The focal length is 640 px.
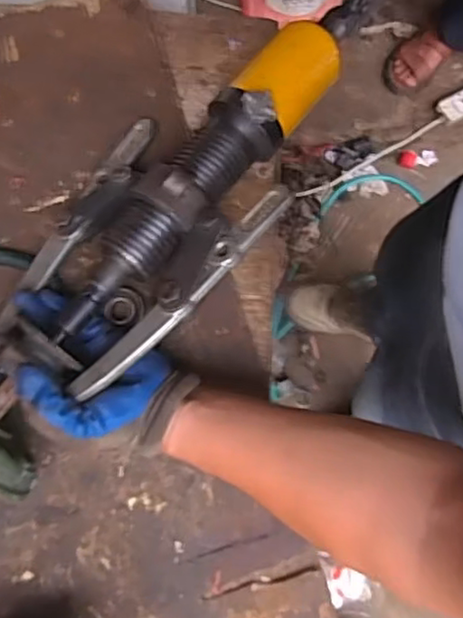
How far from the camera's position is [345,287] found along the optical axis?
132.6 cm

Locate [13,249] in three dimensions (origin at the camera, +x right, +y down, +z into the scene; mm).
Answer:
(-193, -54, 562)

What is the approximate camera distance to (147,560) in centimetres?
53.2

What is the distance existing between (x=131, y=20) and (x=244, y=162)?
193 millimetres

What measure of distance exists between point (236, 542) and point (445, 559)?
8.71 inches

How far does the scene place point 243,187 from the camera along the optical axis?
59.2 cm

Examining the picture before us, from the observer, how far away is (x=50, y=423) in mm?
451

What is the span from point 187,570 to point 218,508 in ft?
0.17

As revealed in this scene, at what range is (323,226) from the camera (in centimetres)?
142.8

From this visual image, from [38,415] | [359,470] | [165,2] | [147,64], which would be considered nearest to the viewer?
[359,470]

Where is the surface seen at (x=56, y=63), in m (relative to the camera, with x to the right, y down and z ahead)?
(-0.168, -0.235, 0.591)

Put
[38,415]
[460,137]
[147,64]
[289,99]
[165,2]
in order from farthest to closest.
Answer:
[460,137] → [165,2] → [147,64] → [289,99] → [38,415]

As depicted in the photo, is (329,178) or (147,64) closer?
(147,64)

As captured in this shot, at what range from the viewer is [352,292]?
132.3cm

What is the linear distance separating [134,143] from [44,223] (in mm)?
109

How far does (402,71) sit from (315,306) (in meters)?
0.56

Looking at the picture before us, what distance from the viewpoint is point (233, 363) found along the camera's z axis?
1.826ft

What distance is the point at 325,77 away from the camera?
54.5cm

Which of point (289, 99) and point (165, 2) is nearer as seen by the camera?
point (289, 99)

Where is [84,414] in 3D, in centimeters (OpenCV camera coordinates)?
(-10.3, 7.3, 45.9)

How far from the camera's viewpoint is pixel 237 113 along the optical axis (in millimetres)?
519

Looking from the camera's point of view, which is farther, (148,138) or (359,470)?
(148,138)

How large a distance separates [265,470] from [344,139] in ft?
3.67
